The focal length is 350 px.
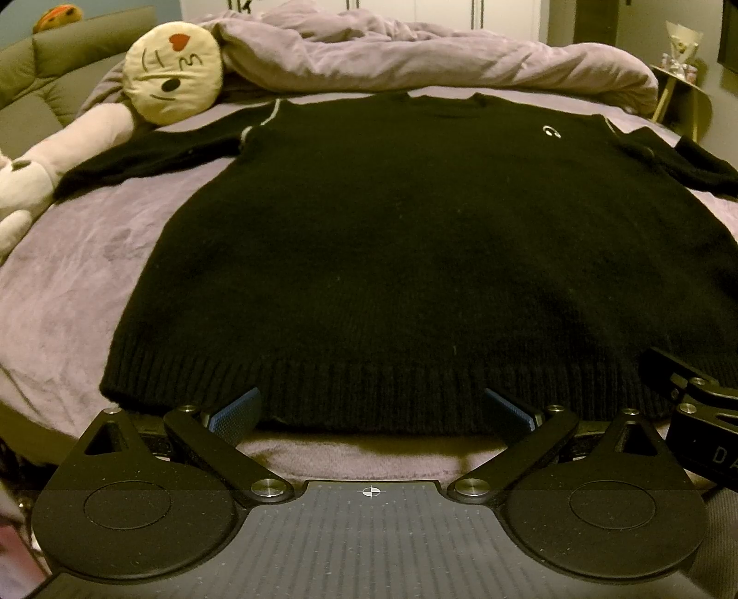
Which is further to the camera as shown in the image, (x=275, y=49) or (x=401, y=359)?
(x=275, y=49)

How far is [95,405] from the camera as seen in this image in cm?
18.0

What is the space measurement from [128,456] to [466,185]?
28.7 centimetres

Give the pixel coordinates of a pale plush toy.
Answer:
(70, 157)

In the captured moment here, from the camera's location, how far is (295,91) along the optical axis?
0.663 metres

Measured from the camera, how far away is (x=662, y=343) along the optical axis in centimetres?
16.5

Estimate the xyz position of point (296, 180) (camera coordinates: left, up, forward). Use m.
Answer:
(0.068, 0.117, 0.302)

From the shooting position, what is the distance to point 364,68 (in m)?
0.616

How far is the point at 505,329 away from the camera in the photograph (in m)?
0.184

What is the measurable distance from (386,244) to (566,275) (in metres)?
0.124

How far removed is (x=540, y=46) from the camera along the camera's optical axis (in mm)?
630

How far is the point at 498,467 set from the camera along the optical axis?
6.9cm

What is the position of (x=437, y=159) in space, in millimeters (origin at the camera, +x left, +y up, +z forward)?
(-67, 147, 321)

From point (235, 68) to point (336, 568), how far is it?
3.020ft

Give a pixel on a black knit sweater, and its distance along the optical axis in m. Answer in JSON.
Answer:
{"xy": [391, 240], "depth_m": 0.240}

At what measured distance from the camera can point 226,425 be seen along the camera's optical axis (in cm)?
10.2

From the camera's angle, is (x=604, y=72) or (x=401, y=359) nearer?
(x=401, y=359)

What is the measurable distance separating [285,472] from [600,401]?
0.174 m

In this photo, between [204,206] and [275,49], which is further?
[275,49]
